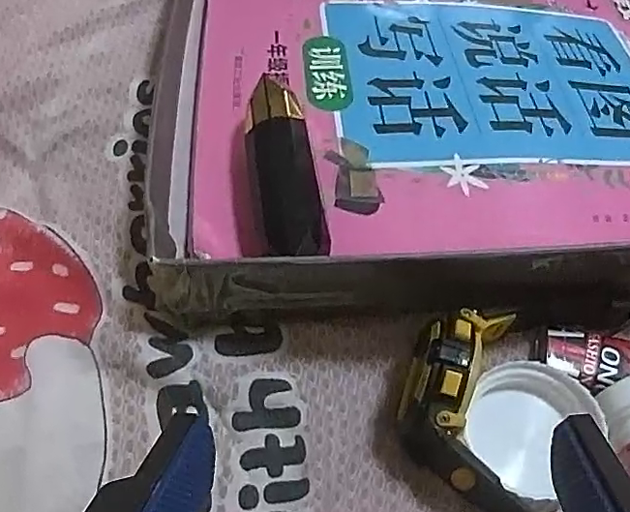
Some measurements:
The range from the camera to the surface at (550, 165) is two hundred thirty-four millimetres.
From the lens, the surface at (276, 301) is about one hundred eighty-eight millimetres away.
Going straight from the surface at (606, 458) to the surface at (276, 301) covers one hundred seventeen millimetres.
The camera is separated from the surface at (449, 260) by one hundred seventy-four millimetres.
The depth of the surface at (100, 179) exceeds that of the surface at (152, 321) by thirty-two millimetres.
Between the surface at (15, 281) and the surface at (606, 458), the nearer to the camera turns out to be the surface at (606, 458).
